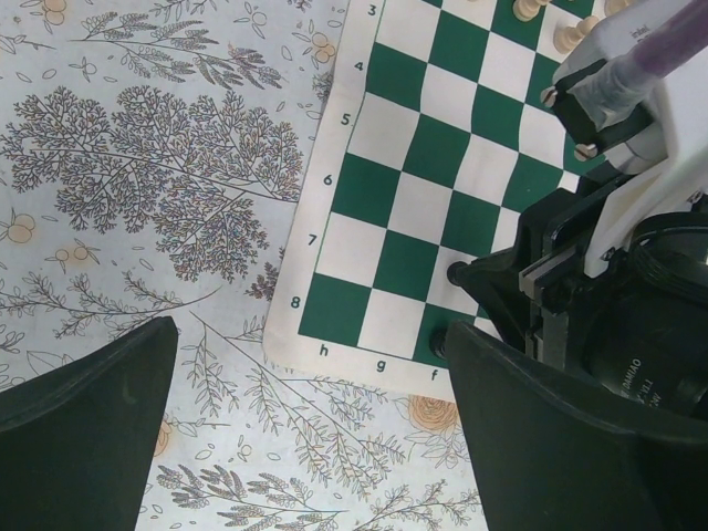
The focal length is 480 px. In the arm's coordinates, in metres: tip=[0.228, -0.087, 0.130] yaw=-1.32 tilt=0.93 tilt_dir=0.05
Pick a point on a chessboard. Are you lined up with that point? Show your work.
Chessboard: at (446, 148)
Going straight down, the gripper lands at: (257, 309)
Offset right in the image: about 0.118 m
Offset up in the image: about 0.100 m
Image right, in the arm's axes = (cos(yaw), sin(yaw)) = (cos(-1.32), sin(-1.32)) = (0.248, -0.969)
Image up, in the arm's axes = (-sin(yaw), cos(yaw)) = (0.969, 0.248)
Move = offset right * image right + offset up * image up = 0.118 * (0.248, -0.969) + 0.100 * (0.969, 0.248) = (0.126, -0.090) m
Target = tip + move = (0.228, -0.087) + (0.126, -0.090) = (0.354, -0.177) m
Length of the move = sqrt(0.126^2 + (-0.090)^2) = 0.155 m
Lined up (within 0.02 m)? 0.155 >= 0.02, so no
